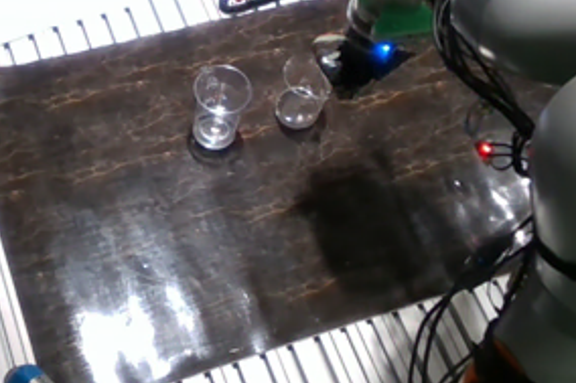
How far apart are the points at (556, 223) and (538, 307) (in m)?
0.148
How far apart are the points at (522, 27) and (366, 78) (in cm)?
47.1
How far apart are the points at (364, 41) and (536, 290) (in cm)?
43.8
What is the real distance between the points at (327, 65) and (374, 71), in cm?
7.6
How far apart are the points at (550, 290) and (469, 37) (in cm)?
25.5
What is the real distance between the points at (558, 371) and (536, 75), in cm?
28.6
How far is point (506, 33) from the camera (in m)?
0.844
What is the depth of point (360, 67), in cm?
126.2
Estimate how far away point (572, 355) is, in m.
0.877
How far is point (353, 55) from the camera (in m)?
1.242
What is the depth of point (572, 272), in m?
0.816
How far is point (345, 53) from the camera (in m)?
1.236
